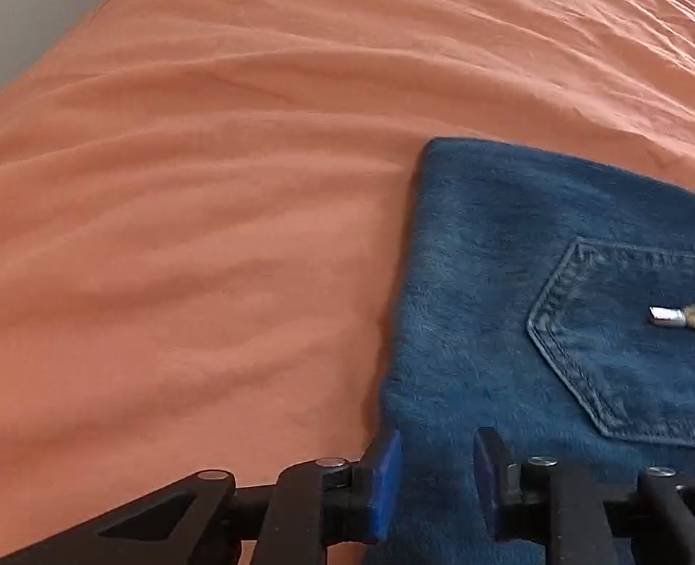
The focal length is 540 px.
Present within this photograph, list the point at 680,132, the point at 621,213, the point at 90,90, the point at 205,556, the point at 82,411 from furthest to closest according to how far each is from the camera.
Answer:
1. the point at 680,132
2. the point at 90,90
3. the point at 621,213
4. the point at 82,411
5. the point at 205,556

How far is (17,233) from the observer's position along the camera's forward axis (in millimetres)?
235

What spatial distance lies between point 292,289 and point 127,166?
0.122 meters

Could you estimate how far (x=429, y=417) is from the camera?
0.615 feet

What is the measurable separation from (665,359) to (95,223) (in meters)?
0.270

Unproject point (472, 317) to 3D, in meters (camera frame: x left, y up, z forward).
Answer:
(-0.050, -0.014, 0.216)

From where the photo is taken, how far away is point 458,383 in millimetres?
196

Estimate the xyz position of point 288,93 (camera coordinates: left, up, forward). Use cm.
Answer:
(4.0, 11.7, 32.5)

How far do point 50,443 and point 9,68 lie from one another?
0.951 m

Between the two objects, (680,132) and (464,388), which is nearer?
(464,388)

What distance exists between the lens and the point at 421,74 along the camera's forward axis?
351 millimetres

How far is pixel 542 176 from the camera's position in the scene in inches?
10.56

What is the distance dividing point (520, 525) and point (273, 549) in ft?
0.162

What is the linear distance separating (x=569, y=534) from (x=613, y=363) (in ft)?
0.481

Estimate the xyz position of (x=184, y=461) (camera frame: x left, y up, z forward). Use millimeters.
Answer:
(61, -64, 185)

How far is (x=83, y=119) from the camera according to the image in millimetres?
292

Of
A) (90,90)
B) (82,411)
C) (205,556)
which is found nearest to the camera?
(205,556)

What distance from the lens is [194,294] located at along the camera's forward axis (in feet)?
0.761

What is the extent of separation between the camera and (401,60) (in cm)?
35.3

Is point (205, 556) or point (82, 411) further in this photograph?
point (82, 411)

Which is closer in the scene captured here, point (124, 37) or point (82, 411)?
point (82, 411)

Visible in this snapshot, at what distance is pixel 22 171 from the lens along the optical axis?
25.8 centimetres

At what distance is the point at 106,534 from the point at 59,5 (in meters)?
1.173
